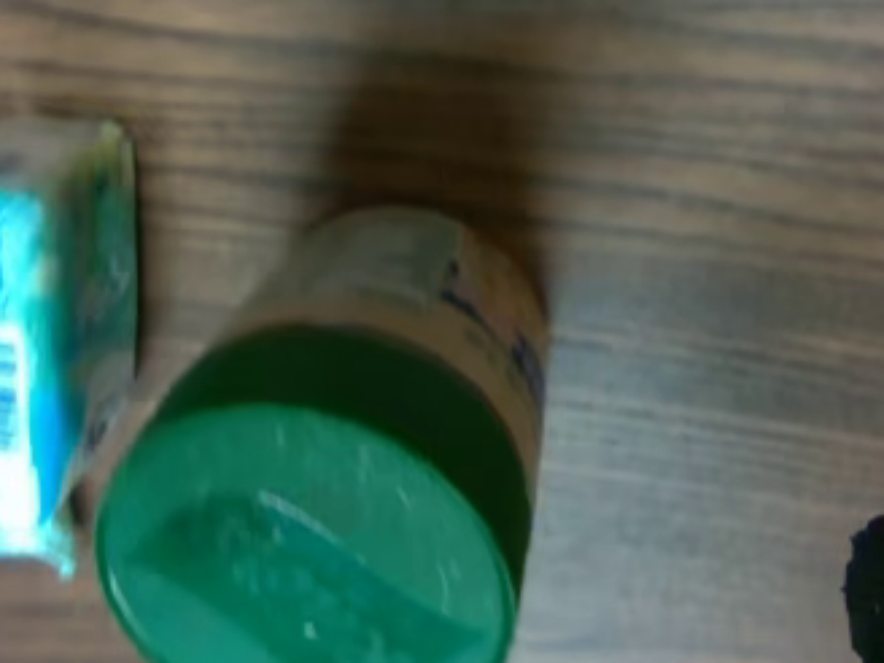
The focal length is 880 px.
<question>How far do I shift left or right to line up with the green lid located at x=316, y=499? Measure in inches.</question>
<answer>left: 0.6 in</answer>
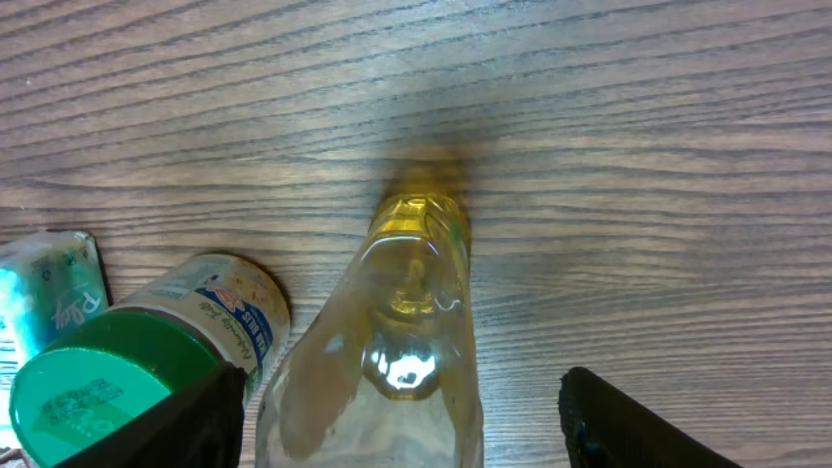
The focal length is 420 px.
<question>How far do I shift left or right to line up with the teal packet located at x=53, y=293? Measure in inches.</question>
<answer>left: 6.3 in</answer>
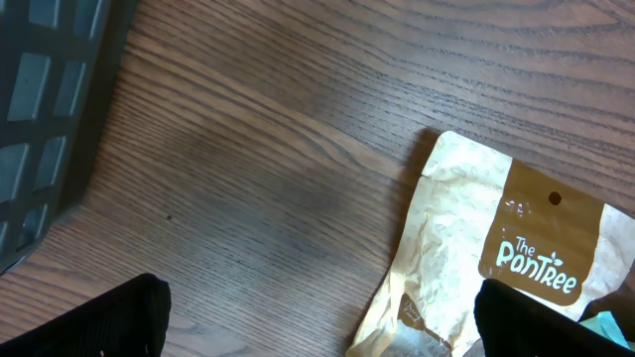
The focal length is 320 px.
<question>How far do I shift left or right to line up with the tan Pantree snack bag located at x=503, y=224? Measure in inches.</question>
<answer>right: 3.9 in</answer>
